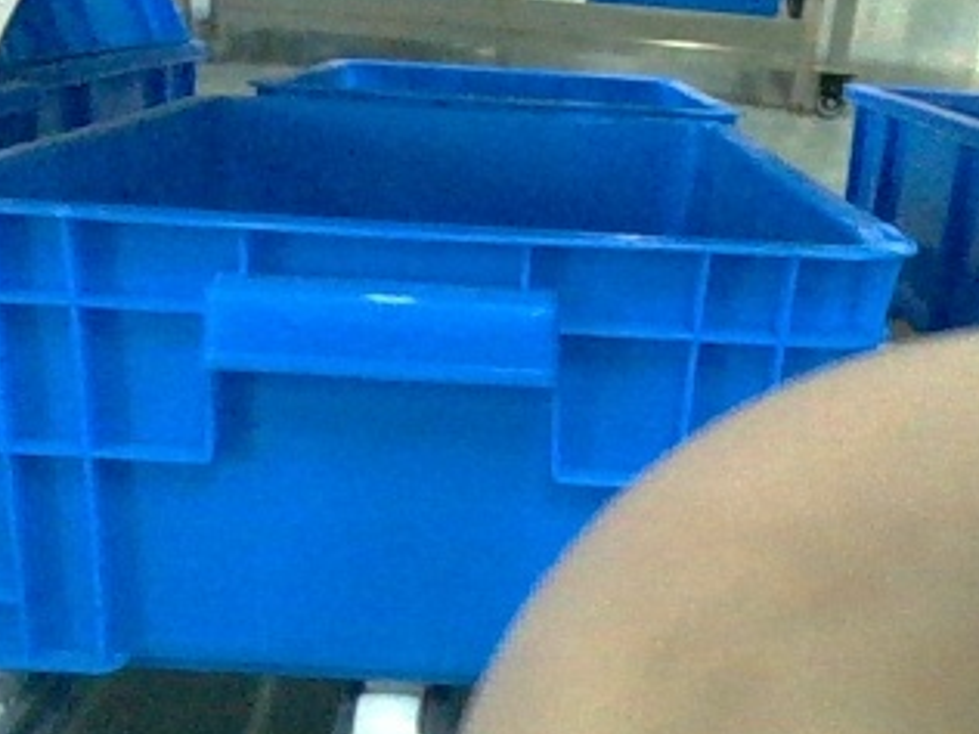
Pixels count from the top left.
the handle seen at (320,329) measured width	2.7 cm.
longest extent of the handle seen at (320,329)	10.1 cm.
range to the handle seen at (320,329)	35.7 cm.
